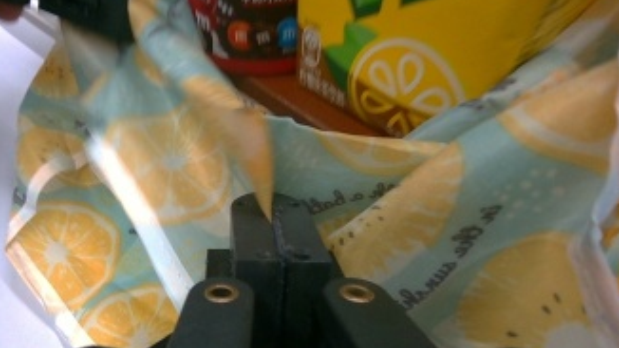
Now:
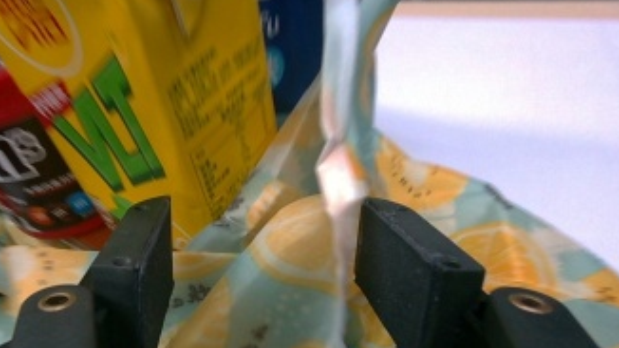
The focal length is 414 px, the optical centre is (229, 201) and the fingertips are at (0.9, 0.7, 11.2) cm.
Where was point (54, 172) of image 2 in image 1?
out of view
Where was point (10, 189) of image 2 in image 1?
out of view
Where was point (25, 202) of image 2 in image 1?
[232, 12]
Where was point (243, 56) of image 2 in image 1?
out of view
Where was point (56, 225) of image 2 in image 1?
[250, 52]
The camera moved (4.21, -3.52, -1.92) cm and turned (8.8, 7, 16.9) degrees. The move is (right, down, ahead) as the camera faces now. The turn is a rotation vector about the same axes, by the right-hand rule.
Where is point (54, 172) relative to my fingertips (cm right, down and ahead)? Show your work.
Match in image 1: out of view, so can't triangulate
Depth by eye ≈ 15.1 cm
Right of the camera = (x − centre x) × depth ÷ focal length = (54 − 229) × 15.1 ÷ 414 = -6.4 cm
Down from the camera = (y − centre y) × depth ÷ focal length = (172 − 201) × 15.1 ÷ 414 = -1.1 cm
Offset = (right, down, depth) − fingertips = (-6.4, -1.1, 15.1) − (0.9, 0.7, 11.2) = (-7.3, -1.8, 3.9) cm
Would the fingertips close on that exact spot? no
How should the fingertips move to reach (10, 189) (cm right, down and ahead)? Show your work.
Match in image 1: out of view, so can't triangulate
Depth by eye ≈ 15.3 cm
Right of the camera = (x − centre x) × depth ÷ focal length = (10 − 229) × 15.3 ÷ 414 = -8.1 cm
Down from the camera = (y − centre y) × depth ÷ focal length = (189 − 201) × 15.3 ÷ 414 = -0.4 cm
Offset = (right, down, depth) − fingertips = (-8.1, -0.4, 15.3) − (0.9, 0.7, 11.2) = (-9.0, -1.1, 4.1) cm
Would the fingertips close on that exact spot? no
